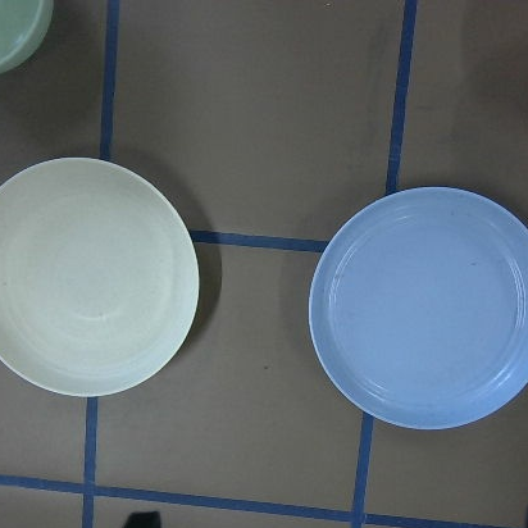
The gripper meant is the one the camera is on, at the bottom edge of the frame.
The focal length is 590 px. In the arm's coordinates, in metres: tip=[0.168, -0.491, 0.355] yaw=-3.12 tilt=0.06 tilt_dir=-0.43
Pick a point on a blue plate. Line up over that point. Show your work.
Blue plate: pixel (431, 304)
Spot straight below the gripper: (335, 347)
Gap right in the image ≈ 0.083 m
Gap up in the image ≈ 0.036 m
Image right, in the arm's axes = (cos(yaw), sin(yaw)) = (cos(-3.12), sin(-3.12)) = (-1.000, -0.022)
Image up, in the arm's axes = (-sin(yaw), cos(yaw)) = (0.022, -1.000)
Move = gap right * image right + gap up * image up = 0.083 * (-1.000, -0.022) + 0.036 * (0.022, -1.000) = (-0.082, -0.038) m
Goal = tip + move = (0.168, -0.491) + (-0.082, -0.038) = (0.086, -0.529) m
Distance to move = sqrt((-0.082)^2 + (-0.038)^2) = 0.090 m
Lined up before the move (within 0.02 m)? 0.090 >= 0.02, so no
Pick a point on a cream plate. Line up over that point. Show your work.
Cream plate: pixel (82, 274)
Spot straight below the gripper: (335, 347)
Gap right in the image ≈ -0.218 m
Gap up in the image ≈ 0.067 m
Image right, in the arm's axes = (cos(yaw), sin(yaw)) = (cos(-3.12), sin(-3.12)) = (-1.000, -0.022)
Image up, in the arm's axes = (-sin(yaw), cos(yaw)) = (0.022, -1.000)
Move = gap right * image right + gap up * image up = -0.218 * (-1.000, -0.022) + 0.067 * (0.022, -1.000) = (0.219, -0.062) m
Goal = tip + move = (0.168, -0.491) + (0.219, -0.062) = (0.387, -0.553) m
Distance to move = sqrt(0.219^2 + (-0.062)^2) = 0.228 m
Lined up before the move (within 0.02 m)? 0.228 >= 0.02, so no
